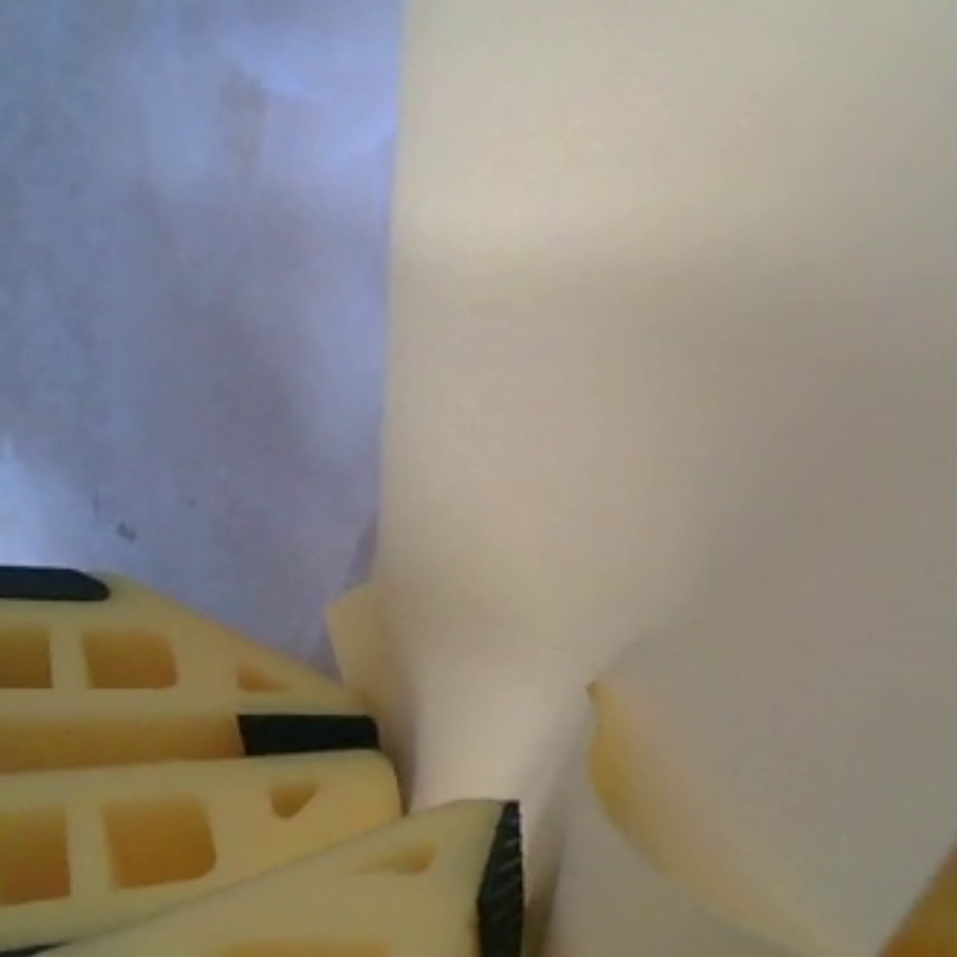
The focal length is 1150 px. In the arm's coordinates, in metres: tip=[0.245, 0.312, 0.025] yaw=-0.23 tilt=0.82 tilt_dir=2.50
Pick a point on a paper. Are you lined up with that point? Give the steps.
Paper: at (923, 103)
Spot straight below the gripper: (591, 854)
Error right in the image ≈ 0.020 m
Error up in the image ≈ 0.059 m
Image right, in the arm's axes = (cos(yaw), sin(yaw)) = (cos(-0.23), sin(-0.23)) = (0.974, -0.228)
Image up, in the arm's axes = (-sin(yaw), cos(yaw)) = (0.228, 0.974)
Move = error right × image right + error up × image up = 0.020 × (0.974, -0.228) + 0.059 × (0.228, 0.974) = (0.033, 0.053) m
Target = tip + move = (0.245, 0.312) + (0.033, 0.053) = (0.278, 0.365) m
Length of the move = √(0.033² + 0.053²) = 0.062 m
Lined up (within 0.02 m)? 0.062 ≥ 0.02, so no
